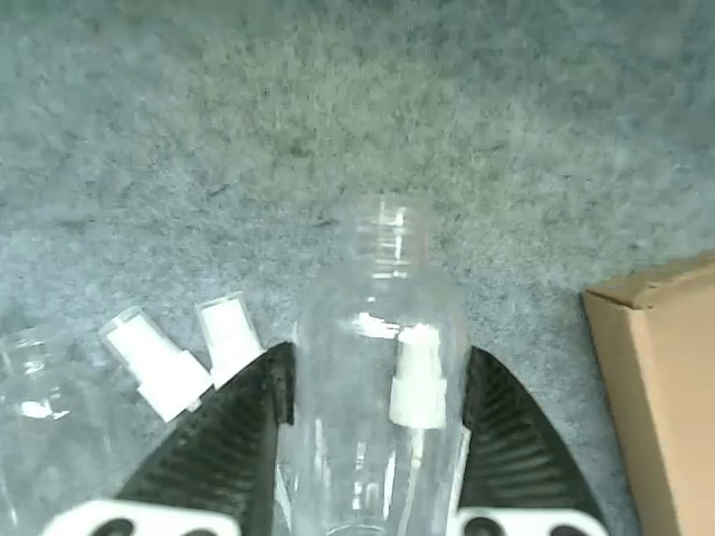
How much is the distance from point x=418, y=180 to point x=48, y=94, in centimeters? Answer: around 13.9 cm
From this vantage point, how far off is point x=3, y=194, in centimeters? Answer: around 19.1 cm
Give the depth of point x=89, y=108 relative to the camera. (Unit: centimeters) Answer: around 18.6 cm
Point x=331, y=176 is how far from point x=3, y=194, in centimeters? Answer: around 12.5 cm
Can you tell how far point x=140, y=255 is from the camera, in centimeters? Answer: around 19.3 cm
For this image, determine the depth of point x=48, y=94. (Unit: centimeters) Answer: around 18.5 cm
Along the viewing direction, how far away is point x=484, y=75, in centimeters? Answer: around 18.0 cm
